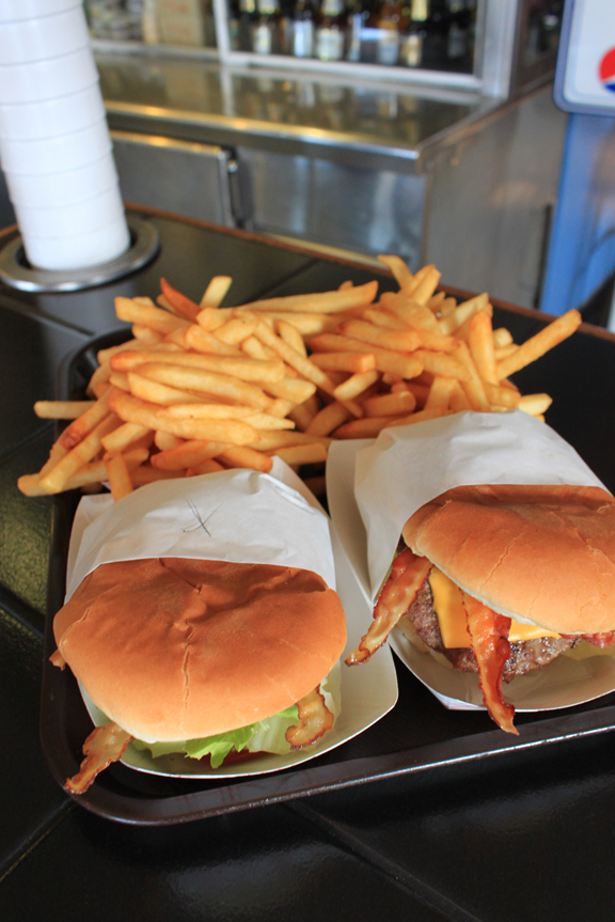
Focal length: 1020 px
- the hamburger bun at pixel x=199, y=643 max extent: 4.1 in
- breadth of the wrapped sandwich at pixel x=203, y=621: 4.2 in
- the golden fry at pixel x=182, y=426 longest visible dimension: 2.7 in
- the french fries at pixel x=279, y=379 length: 10.5 in
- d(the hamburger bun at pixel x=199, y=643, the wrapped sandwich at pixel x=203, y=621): 0.5 in
